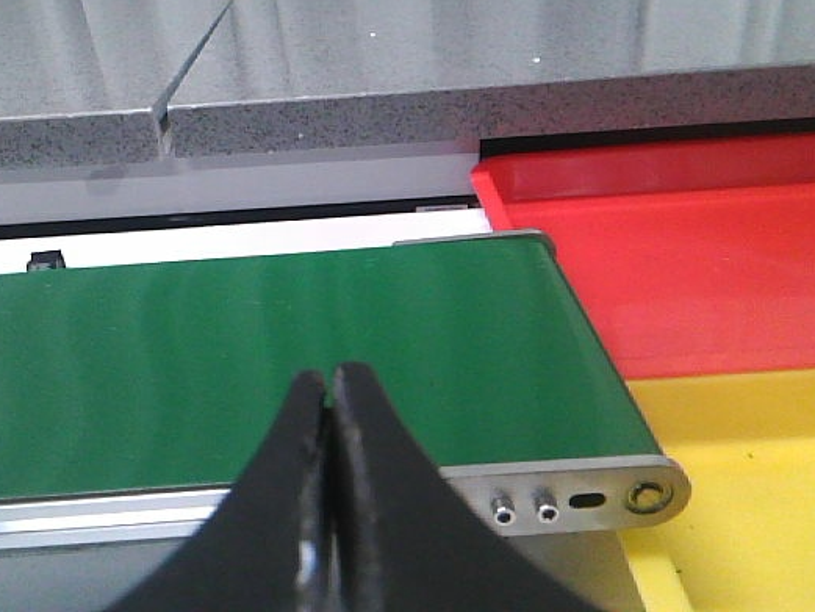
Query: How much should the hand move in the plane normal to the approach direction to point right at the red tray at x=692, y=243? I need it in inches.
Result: Right: 9.0 in; down: 4.6 in
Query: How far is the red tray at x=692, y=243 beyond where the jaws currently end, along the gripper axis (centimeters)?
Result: Around 36.0 cm
